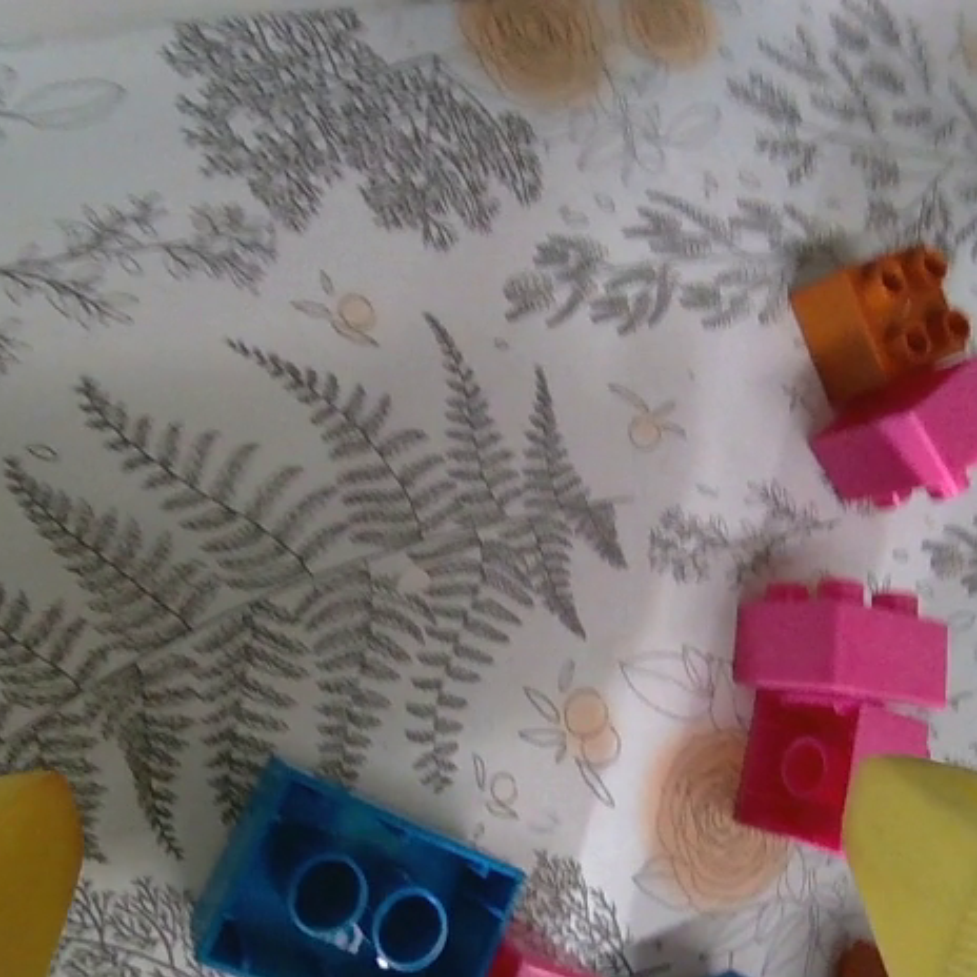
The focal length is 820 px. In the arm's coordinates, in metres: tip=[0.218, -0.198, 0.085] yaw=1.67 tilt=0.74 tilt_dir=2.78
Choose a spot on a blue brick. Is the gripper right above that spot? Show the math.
Blue brick: pixel (356, 895)
Where the gripper would land: (322, 751)
Gap right in the image ≈ 0.002 m
Gap up in the image ≈ -0.021 m
Image right, in the arm's axes = (cos(yaw), sin(yaw)) = (cos(1.67), sin(1.67)) = (-0.099, 0.995)
Image up, in the arm's axes = (-sin(yaw), cos(yaw)) = (-0.995, -0.099)
Move = gap right × image right + gap up × image up = 0.002 × (-0.099, 0.995) + (-0.021) × (-0.995, -0.099) = (0.021, 0.004) m
Goal = tip + move = (0.218, -0.198) + (0.021, 0.004) = (0.239, -0.194) m
Length of the move = √(0.021² + 0.004²) = 0.021 m
Lined up (within 0.02 m)? 0.021 ≥ 0.02, so no
